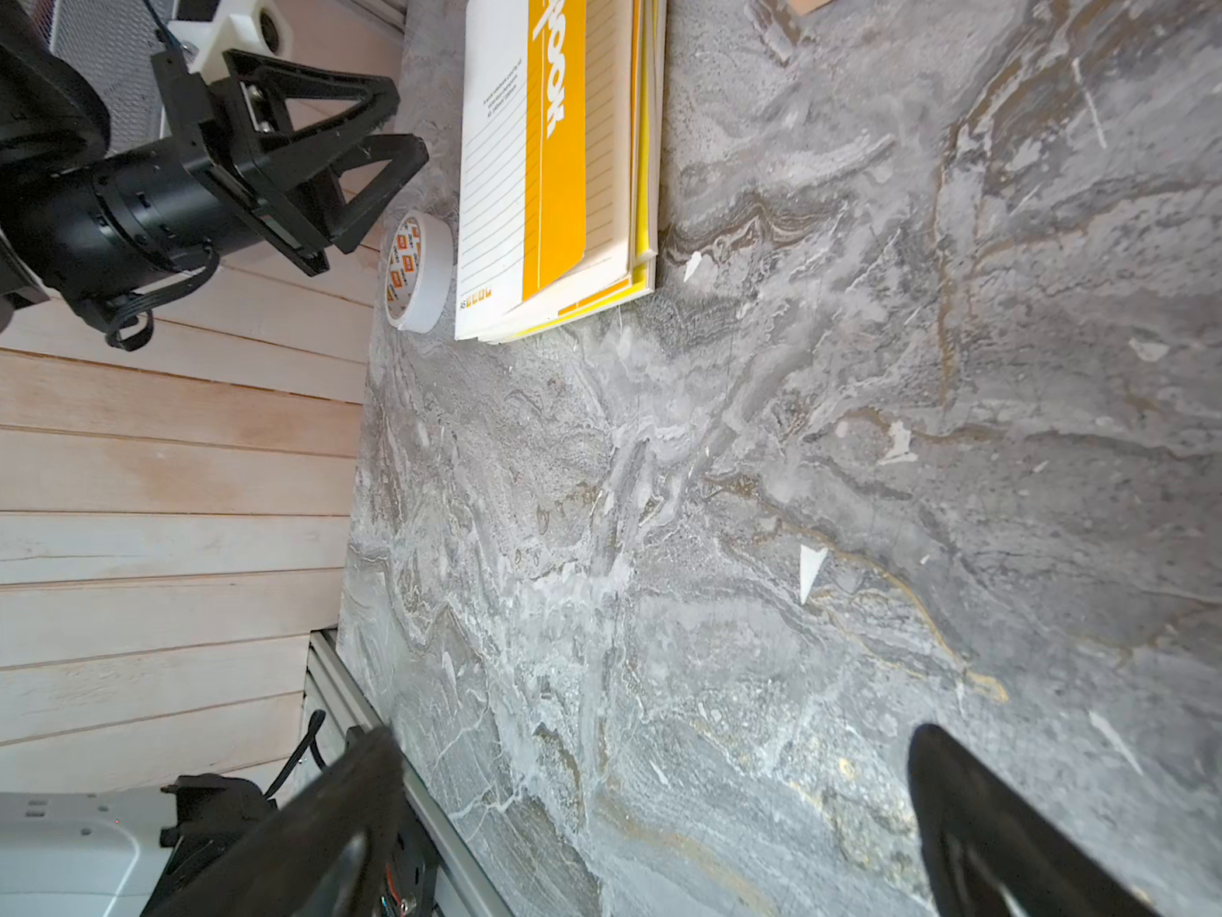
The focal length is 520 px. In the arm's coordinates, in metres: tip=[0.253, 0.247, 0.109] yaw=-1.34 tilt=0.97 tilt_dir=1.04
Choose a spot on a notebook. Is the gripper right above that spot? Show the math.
Notebook: pixel (556, 211)
Spot straight below the gripper: (890, 671)
Error right in the image ≈ -0.135 m
Error up in the image ≈ 0.185 m
Image right, in the arm's axes = (cos(yaw), sin(yaw)) = (cos(-1.34), sin(-1.34)) = (0.229, -0.973)
Image up, in the arm's axes = (-sin(yaw), cos(yaw)) = (0.973, 0.229)
Move = error right × image right + error up × image up = -0.135 × (0.229, -0.973) + 0.185 × (0.973, 0.229) = (0.149, 0.174) m
Goal = tip + move = (0.253, 0.247) + (0.149, 0.174) = (0.402, 0.421) m
Length of the move = √(0.149² + 0.174²) = 0.229 m
Lined up (within 0.02 m)? 0.229 ≥ 0.02, so no
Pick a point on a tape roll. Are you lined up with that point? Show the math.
Tape roll: pixel (420, 250)
Spot straight below the gripper: (890, 671)
Error right in the image ≈ -0.351 m
Error up in the image ≈ 0.252 m
Image right, in the arm's axes = (cos(yaw), sin(yaw)) = (cos(-1.34), sin(-1.34)) = (0.229, -0.973)
Image up, in the arm's axes = (-sin(yaw), cos(yaw)) = (0.973, 0.229)
Move = error right × image right + error up × image up = -0.351 × (0.229, -0.973) + 0.252 × (0.973, 0.229) = (0.165, 0.399) m
Goal = tip + move = (0.253, 0.247) + (0.165, 0.399) = (0.418, 0.646) m
Length of the move = √(0.165² + 0.399²) = 0.432 m
Lined up (within 0.02 m)? 0.432 ≥ 0.02, so no
